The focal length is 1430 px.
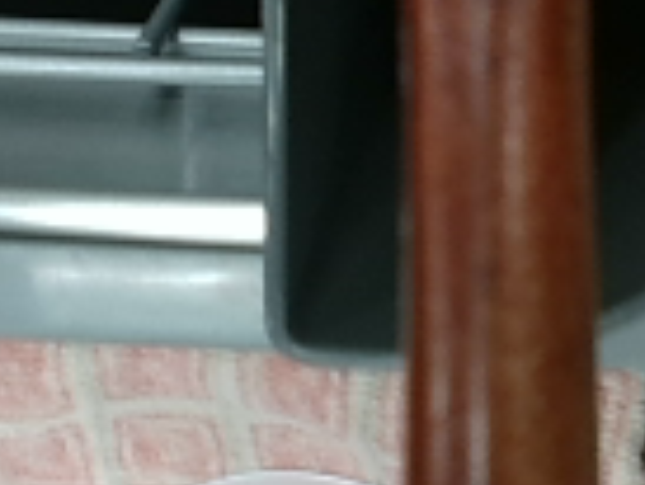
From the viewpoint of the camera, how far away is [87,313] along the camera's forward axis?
0.634 ft

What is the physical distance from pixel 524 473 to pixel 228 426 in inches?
5.93

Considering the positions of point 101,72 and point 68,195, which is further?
point 101,72

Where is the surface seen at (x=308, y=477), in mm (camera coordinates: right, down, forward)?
(-2, 38, 230)

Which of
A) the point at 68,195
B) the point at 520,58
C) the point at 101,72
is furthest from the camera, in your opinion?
the point at 101,72

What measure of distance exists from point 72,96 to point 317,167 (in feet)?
0.236

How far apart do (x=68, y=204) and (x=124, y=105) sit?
3.0cm

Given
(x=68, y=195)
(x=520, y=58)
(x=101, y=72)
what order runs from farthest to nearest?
(x=101, y=72) > (x=68, y=195) > (x=520, y=58)

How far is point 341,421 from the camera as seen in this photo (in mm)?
214

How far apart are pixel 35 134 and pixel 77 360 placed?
3.6cm

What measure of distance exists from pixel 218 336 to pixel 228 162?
0.077ft

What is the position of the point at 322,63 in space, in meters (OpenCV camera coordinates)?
(0.000, -0.019, 0.150)

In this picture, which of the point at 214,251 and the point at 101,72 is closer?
the point at 214,251

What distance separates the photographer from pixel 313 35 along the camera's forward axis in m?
0.143

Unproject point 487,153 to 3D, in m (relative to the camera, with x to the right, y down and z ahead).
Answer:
(0.009, -0.005, 0.082)

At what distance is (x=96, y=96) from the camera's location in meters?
0.214

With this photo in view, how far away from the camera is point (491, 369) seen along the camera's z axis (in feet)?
0.265

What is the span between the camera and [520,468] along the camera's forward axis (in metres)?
0.080

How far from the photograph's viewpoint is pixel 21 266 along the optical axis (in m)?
0.190

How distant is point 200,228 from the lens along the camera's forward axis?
7.27 inches

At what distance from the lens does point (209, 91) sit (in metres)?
0.216

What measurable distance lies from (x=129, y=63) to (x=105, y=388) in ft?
0.163
